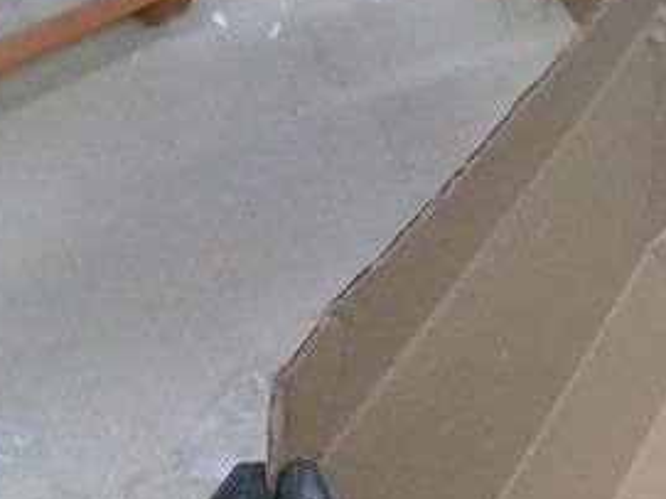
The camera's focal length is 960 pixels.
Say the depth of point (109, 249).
Close to 319 millimeters.
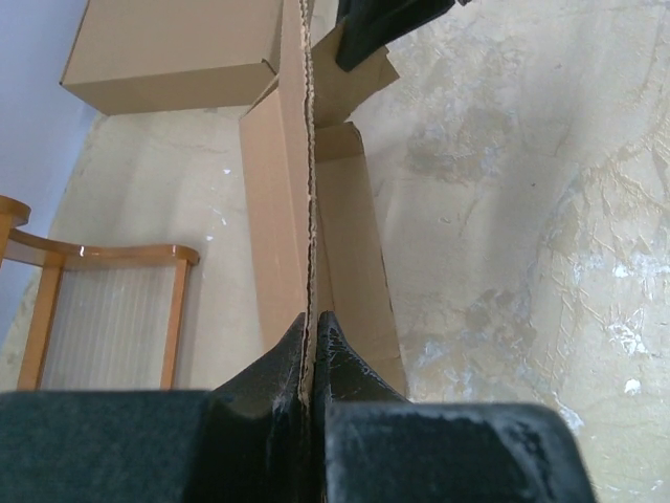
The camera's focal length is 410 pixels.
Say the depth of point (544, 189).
Close to 314 millimeters.
